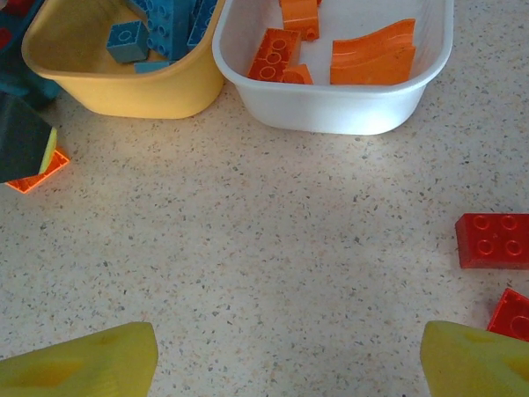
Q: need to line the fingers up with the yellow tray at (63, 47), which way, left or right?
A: Left.
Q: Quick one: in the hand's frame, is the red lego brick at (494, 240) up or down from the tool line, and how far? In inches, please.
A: 1.4 in down.
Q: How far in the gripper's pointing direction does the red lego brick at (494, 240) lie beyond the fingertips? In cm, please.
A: Approximately 11.2 cm.
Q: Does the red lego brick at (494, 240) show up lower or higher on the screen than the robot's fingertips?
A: Higher.
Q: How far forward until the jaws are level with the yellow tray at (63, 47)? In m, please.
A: Approximately 0.271 m.
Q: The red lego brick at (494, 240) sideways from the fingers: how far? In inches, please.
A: 5.0 in to the right.
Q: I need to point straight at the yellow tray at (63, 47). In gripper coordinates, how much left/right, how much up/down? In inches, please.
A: 7.9 in to the left; 2.7 in up.
